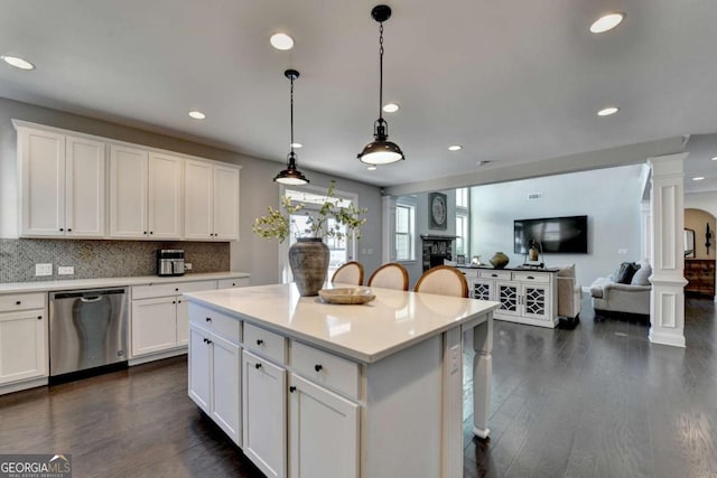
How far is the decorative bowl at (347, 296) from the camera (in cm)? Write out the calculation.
Opposite edges: (318, 295), (375, 295)
Physical size ≈ 35.9 cm
Apparent size = 375 - 318 = 57 px
Focal length ≈ 300 px
Depth = focal length · physical size / apparent size = 300 · 35.9 / 57 = 188.9 cm
